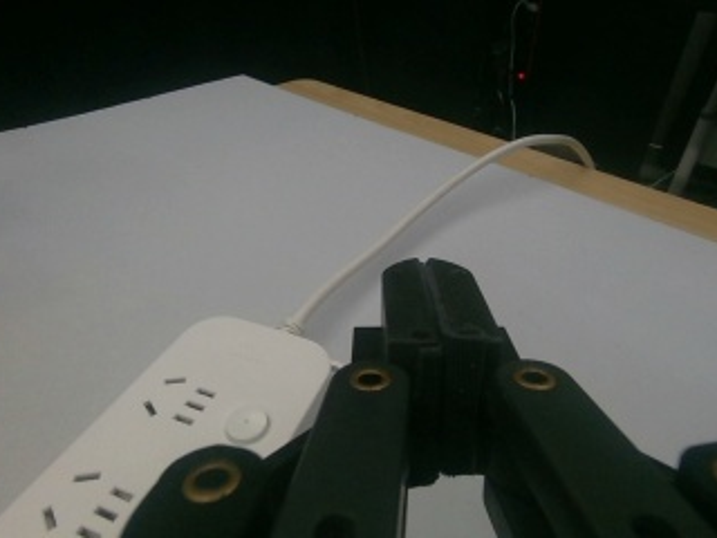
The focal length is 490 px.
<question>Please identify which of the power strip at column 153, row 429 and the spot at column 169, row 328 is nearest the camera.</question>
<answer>Measured from the camera, the closer of the power strip at column 153, row 429 and the spot at column 169, row 328 is the power strip at column 153, row 429.</answer>
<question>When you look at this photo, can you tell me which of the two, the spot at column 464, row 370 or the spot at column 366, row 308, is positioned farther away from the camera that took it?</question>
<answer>Looking at the spot at column 464, row 370 and the spot at column 366, row 308, the one further back is the spot at column 366, row 308.</answer>
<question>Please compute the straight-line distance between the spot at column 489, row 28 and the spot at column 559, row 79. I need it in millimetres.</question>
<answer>The 3D distance between the spot at column 489, row 28 and the spot at column 559, row 79 comes to 435 mm.</answer>
